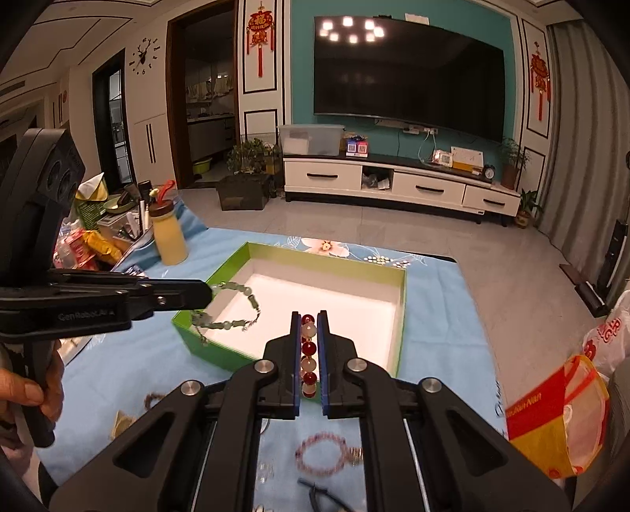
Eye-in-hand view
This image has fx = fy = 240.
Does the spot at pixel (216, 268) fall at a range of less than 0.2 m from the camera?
no
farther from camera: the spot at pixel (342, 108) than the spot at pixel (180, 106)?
no
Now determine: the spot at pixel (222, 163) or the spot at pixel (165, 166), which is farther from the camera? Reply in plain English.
Of the spot at pixel (222, 163) and the spot at pixel (165, 166), the one sitting further away is the spot at pixel (222, 163).
